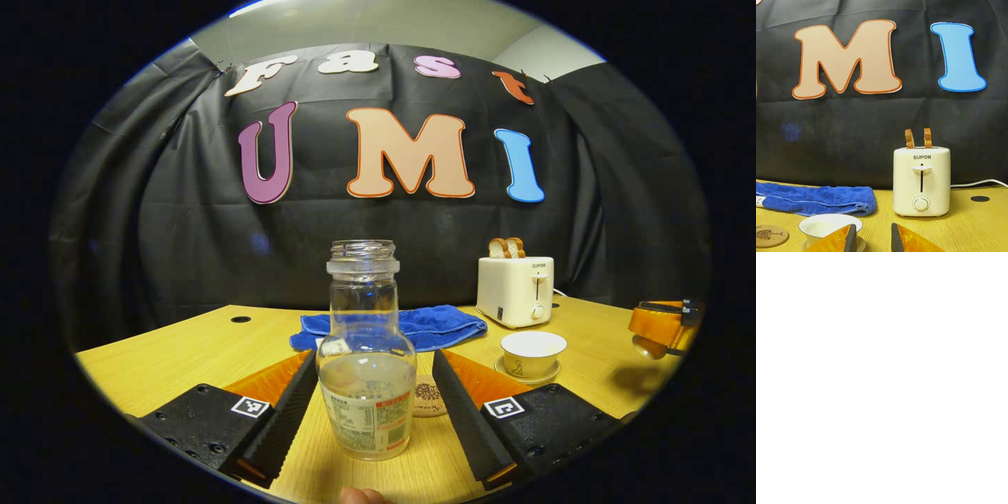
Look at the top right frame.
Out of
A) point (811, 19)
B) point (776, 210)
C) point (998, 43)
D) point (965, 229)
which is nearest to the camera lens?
point (965, 229)

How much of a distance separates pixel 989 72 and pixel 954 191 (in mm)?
461

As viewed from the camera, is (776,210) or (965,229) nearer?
(965,229)

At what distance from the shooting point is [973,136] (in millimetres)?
585

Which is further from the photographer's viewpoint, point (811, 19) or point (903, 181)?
point (811, 19)

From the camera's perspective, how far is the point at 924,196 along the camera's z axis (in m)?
0.376

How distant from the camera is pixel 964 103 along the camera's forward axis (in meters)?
0.595

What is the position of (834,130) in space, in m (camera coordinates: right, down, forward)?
(-0.155, 0.016, 0.640)

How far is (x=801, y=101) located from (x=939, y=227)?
0.594 m

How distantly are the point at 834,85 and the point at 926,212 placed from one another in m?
0.501

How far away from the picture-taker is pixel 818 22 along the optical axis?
0.645 meters

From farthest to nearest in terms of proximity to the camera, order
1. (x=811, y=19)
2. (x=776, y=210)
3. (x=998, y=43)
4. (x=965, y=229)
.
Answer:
(x=811, y=19) > (x=998, y=43) > (x=776, y=210) > (x=965, y=229)

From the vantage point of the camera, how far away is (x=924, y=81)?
0.613m

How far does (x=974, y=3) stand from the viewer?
0.615 meters

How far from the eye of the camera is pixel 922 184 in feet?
1.253

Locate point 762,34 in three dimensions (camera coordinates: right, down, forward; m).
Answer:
(-0.508, -0.463, 0.666)

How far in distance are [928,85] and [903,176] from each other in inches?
14.03

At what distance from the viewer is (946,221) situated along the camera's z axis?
1.171 ft

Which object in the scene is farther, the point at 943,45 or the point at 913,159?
the point at 943,45

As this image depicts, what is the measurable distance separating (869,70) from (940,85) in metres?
0.233

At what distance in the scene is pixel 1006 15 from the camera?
1.913 ft

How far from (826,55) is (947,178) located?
562 mm

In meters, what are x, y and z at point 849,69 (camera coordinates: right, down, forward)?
(-0.103, -0.210, 0.620)
